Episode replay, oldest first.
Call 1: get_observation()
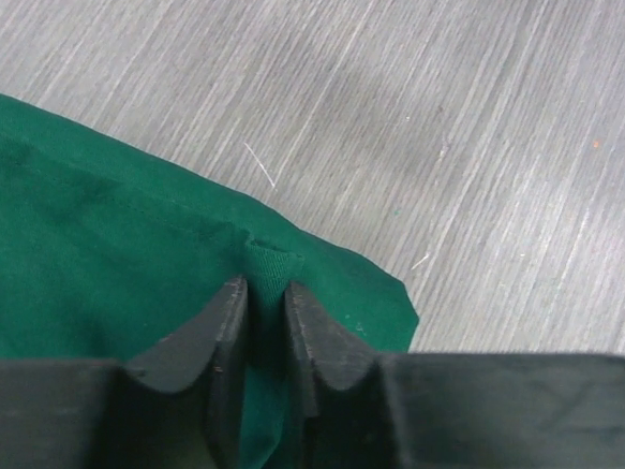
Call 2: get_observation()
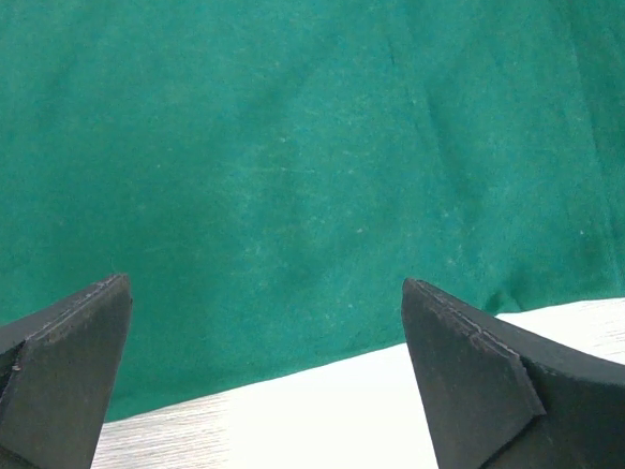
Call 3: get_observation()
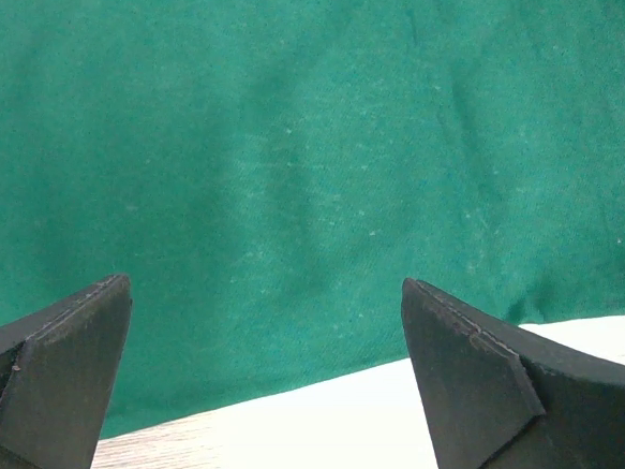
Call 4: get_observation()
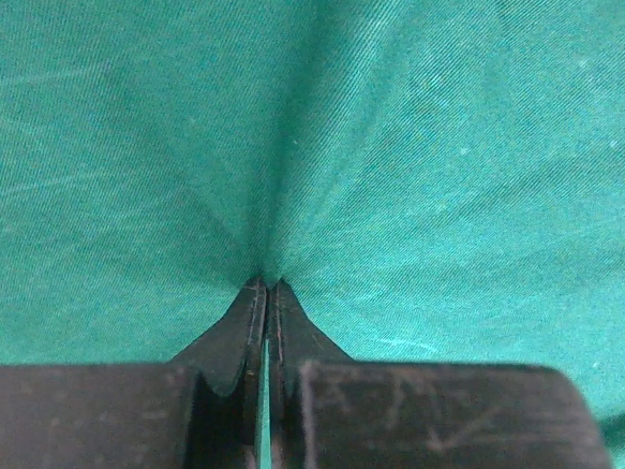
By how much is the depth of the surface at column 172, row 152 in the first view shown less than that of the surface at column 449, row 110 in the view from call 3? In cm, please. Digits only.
4.4

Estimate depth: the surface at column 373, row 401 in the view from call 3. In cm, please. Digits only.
28.2

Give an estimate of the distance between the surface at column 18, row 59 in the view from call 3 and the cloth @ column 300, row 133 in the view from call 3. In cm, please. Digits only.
16.6

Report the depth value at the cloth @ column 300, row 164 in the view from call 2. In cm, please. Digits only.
30.1

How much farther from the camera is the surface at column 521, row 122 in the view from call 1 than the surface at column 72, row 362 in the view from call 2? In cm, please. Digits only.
16.0

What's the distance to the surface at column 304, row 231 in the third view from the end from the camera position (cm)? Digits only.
30.0

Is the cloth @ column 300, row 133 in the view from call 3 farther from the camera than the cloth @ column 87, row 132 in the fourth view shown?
Yes.

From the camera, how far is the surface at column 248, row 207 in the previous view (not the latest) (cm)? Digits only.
26.5

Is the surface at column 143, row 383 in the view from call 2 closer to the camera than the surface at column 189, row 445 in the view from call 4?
No.

